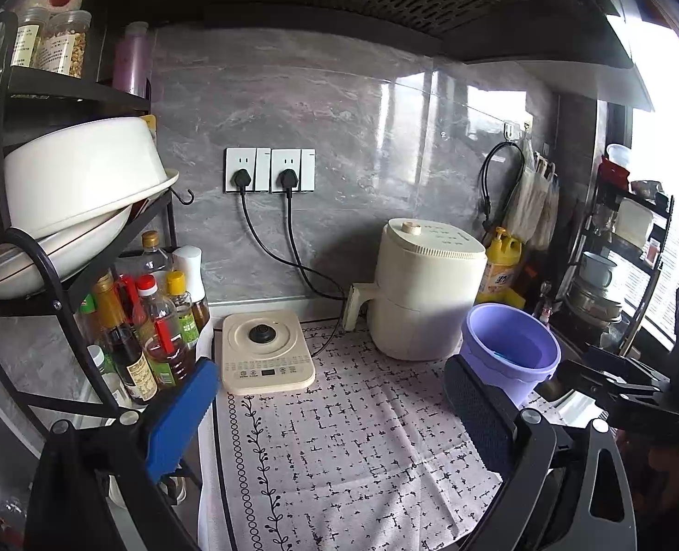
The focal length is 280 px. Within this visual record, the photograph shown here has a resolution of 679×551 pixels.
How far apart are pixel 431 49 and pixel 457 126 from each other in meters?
0.209

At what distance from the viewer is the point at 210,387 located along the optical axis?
100mm

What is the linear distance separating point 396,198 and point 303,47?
395 mm

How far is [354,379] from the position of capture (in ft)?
1.709

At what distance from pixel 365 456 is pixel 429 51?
2.604 ft

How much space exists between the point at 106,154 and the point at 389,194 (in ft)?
1.871

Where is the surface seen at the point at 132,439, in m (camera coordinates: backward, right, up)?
(-0.053, -0.057, -0.045)

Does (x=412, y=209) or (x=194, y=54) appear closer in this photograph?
(x=194, y=54)

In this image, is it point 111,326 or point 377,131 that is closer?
point 111,326

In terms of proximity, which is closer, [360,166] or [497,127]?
[360,166]

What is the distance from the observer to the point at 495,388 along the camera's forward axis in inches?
3.27

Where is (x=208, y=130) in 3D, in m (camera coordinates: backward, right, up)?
(-0.438, -0.241, 0.271)

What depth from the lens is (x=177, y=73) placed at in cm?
36.0

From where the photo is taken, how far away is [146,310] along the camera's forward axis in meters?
0.358

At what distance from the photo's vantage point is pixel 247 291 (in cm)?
62.1

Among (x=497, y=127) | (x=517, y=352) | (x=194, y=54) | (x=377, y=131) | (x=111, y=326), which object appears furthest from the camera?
(x=497, y=127)

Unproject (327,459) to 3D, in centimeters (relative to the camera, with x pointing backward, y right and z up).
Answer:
(-36.3, -1.5, -27.6)

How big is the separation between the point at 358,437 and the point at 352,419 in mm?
38

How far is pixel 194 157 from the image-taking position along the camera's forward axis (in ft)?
1.482

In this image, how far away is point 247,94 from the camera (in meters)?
0.431

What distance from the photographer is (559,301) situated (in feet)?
2.499

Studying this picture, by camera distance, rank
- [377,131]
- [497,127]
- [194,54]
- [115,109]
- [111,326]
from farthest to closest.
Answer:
[497,127]
[377,131]
[194,54]
[111,326]
[115,109]

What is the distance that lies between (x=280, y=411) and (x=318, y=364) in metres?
0.138
